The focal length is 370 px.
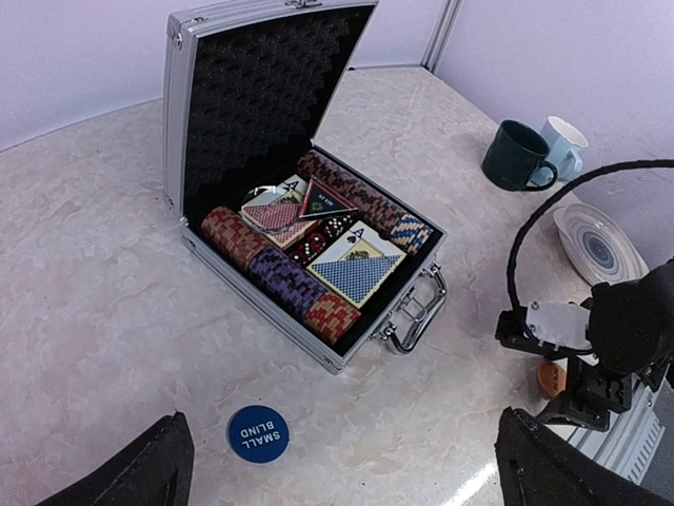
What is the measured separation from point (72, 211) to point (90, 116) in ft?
0.748

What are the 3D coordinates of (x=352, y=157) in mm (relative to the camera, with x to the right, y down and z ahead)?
(19, -135, 512)

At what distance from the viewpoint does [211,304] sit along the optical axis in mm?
335

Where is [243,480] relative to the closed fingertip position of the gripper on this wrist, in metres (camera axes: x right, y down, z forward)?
(-0.075, 0.126, 0.153)

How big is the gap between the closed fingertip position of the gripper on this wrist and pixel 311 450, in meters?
0.211

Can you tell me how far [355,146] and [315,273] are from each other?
257 millimetres

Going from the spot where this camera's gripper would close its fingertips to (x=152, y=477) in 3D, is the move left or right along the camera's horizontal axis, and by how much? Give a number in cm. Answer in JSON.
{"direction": "left", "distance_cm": 4.6}

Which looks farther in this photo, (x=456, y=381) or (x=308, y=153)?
(x=308, y=153)

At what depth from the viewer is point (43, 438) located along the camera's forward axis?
0.713 ft

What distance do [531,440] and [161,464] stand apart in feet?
0.298

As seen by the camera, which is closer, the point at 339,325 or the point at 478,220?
the point at 339,325

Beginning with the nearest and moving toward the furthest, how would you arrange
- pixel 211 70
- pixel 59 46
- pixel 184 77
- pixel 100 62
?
pixel 184 77, pixel 211 70, pixel 59 46, pixel 100 62

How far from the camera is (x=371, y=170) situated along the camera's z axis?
504 mm

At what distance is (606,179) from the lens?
1.978 feet

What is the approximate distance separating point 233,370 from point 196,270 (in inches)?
4.37

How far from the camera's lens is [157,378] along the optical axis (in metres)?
0.280

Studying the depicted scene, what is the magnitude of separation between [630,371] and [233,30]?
33.6 cm

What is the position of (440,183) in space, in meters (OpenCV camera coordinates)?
(0.148, -0.101, 0.520)

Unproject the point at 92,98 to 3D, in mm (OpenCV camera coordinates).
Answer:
(-388, -244, 462)

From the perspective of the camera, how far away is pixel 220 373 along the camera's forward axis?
0.297 m

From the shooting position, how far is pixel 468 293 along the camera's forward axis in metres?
0.406

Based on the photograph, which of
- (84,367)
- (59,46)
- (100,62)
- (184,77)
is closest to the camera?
(184,77)

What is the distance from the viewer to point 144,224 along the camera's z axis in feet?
1.225

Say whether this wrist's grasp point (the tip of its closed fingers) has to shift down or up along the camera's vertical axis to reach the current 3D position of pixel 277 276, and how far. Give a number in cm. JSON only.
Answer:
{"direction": "up", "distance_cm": 3.1}

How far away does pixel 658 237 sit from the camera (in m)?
0.538
